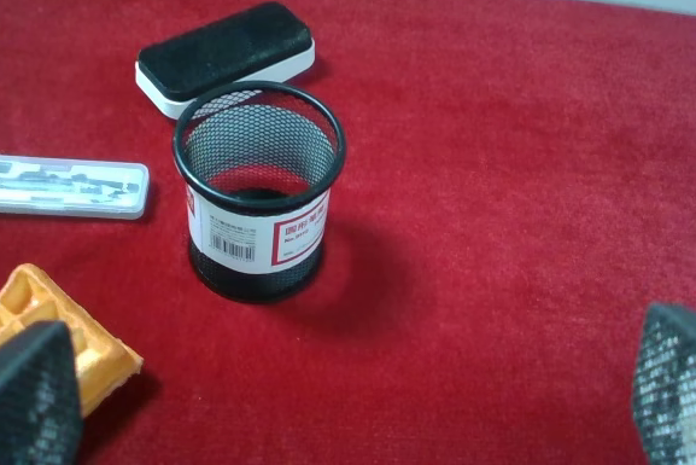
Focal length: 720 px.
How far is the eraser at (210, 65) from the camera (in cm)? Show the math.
Actual size ≈ 12.9 cm
Edges: (142, 91), (308, 28)
Apparent size = sqrt((308 - 142)^2 + (91 - 28)^2) = 178 px
Distance from the camera = focal length * actual size / apparent size = 720 * 12.9 / 178 = 52.2 cm
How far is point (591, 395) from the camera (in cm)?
40.0
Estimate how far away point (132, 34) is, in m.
0.56
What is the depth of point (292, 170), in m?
0.44
